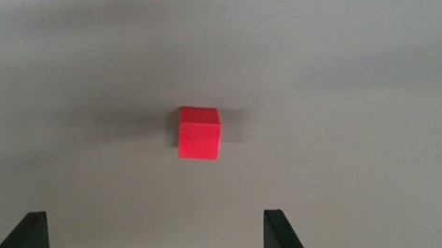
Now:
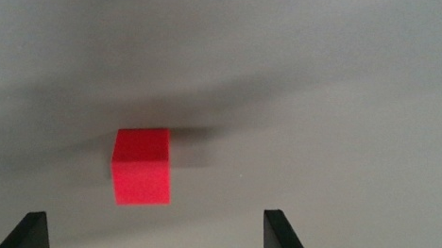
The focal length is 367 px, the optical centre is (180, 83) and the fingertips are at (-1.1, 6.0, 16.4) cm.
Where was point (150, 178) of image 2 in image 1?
[205, 138]
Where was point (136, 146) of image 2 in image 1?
[195, 115]
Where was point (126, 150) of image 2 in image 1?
[189, 116]
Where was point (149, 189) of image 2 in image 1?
[204, 146]
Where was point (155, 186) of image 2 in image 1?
[208, 144]
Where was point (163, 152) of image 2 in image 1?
[216, 120]
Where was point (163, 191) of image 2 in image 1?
[214, 149]
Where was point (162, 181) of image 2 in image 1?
[214, 141]
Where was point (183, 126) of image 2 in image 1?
[229, 108]
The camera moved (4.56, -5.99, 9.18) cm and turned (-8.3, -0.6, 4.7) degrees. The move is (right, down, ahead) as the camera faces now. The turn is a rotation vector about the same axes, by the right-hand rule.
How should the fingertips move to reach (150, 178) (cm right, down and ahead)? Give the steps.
Same point in image 1: (205, 138)
Lens distortion: small
Corrected for the turn = (205, 138) rotated by (8.3, 0.6, -4.7) degrees = (211, 82)
Parallax in y = 82 − 178 = -96 px
Pixels from centre = 82 − 83 = -1 px
Depth = (focal length × move down − pixels from centre × move ahead) / parallax = (367 × (-5.99) − (-1) × 9.18) / (-96) = (-2198.33 − (-9.18)) / (-96) = -2189.15 / (-96) = 22.8 cm
Right of the camera = (x − centre x) × depth / focal length = (150 − 180) × 22.8 / 367 = -1.9 cm
Down from the camera = (y − centre y) × depth / focal length = (178 − 83) × 22.8 / 367 = 5.9 cm
From the fingertips = (right, down, depth) − fingertips = (-1.9, 5.9, 22.8) − (-1.1, 6.0, 16.4) = (-0.8, -0.1, 6.4) cm
Would closing now pinch that exact spot? no
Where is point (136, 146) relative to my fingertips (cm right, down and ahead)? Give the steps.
Same point in image 1: (195, 115)
Lens distortion: small
Corrected for the turn = (195, 115) rotated by (8.3, 0.6, -4.7) degrees = (199, 60)
Parallax in y = 60 − 146 = -86 px
Pixels from centre = 60 − 83 = -23 px
Depth = (focal length × move down − pixels from centre × move ahead) / parallax = (367 × (-5.99) − (-23) × 9.18) / (-86) = (-2198.33 − (-211.14)) / (-86) = -1987.19 / (-86) = 23.1 cm
Right of the camera = (x − centre x) × depth / focal length = (136 − 180) × 23.1 / 367 = -2.8 cm
Down from the camera = (y − centre y) × depth / focal length = (146 − 83) × 23.1 / 367 = 4.0 cm
From the fingertips = (right, down, depth) − fingertips = (-2.8, 4.0, 23.1) − (-1.1, 6.0, 16.4) = (-1.7, -2.0, 6.7) cm
Would closing now pinch that exact spot? no
